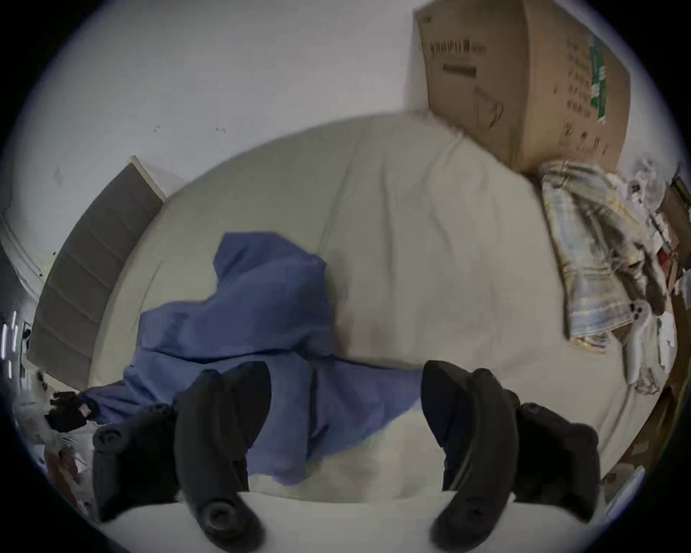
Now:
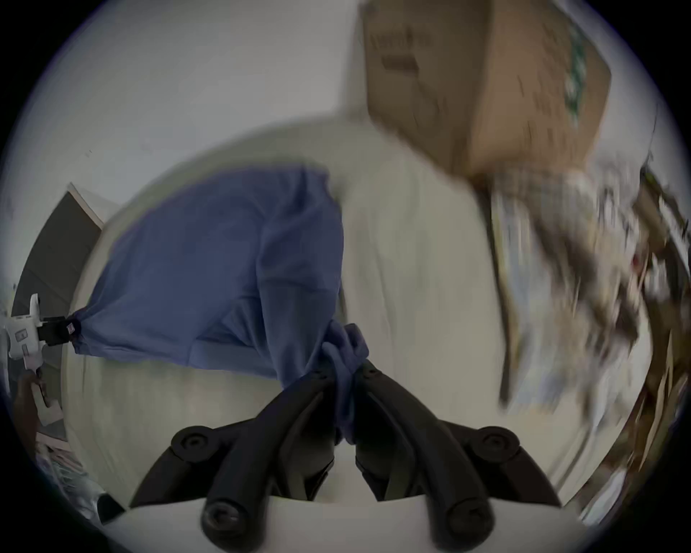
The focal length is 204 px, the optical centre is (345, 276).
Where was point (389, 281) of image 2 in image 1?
[478, 231]
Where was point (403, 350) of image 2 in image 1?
[494, 276]
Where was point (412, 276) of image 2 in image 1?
[493, 229]
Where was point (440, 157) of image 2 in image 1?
[499, 152]
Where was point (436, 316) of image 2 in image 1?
[513, 256]
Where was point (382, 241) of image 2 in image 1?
[468, 205]
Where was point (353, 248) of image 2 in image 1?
[447, 208]
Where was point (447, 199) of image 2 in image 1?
[509, 183]
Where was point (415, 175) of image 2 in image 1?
[482, 164]
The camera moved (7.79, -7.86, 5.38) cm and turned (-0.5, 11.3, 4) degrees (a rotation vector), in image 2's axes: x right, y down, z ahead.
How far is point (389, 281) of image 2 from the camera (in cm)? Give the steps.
In image 1: (478, 231)
Lens distortion: too large to triangulate
Estimated depth: about 20.7 cm
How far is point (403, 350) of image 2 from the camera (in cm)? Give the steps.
In image 1: (494, 276)
Lens distortion: too large to triangulate
Estimated depth: about 17.0 cm
